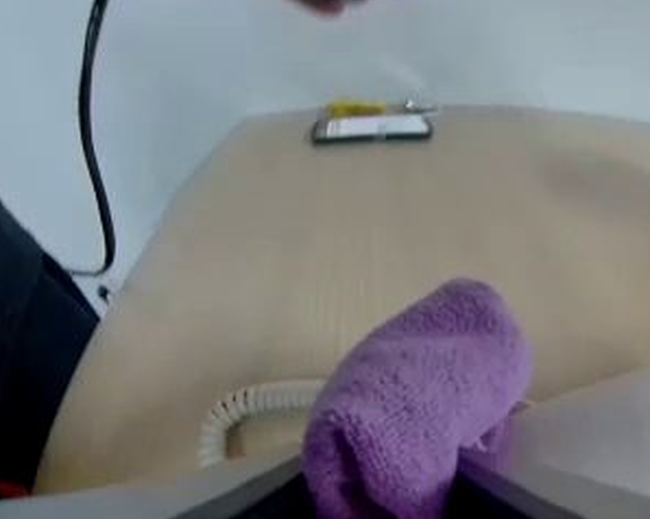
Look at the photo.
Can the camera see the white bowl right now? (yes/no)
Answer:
no
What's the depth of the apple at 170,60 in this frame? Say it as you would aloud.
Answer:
can't see any apple
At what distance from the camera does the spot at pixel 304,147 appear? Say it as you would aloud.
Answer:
forty-seven centimetres
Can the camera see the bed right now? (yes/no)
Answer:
no
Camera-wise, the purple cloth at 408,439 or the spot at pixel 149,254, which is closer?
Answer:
the purple cloth at 408,439
